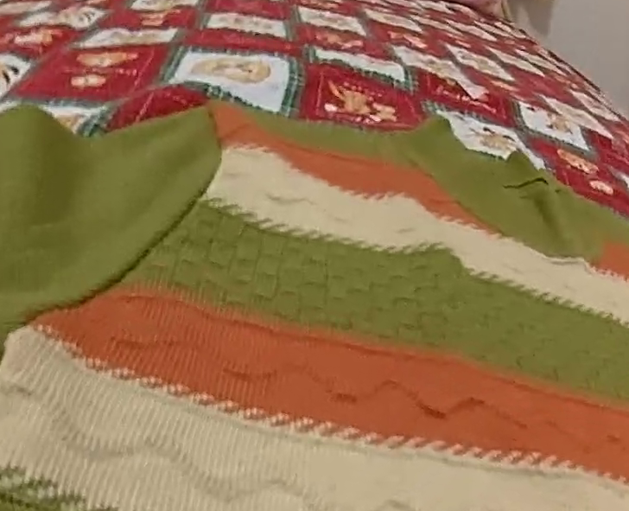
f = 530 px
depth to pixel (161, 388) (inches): 4.6
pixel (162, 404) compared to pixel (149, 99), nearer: pixel (162, 404)
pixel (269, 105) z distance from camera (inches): 12.3
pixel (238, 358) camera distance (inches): 5.3
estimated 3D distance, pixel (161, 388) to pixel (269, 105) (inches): 9.0
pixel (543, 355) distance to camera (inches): 7.0
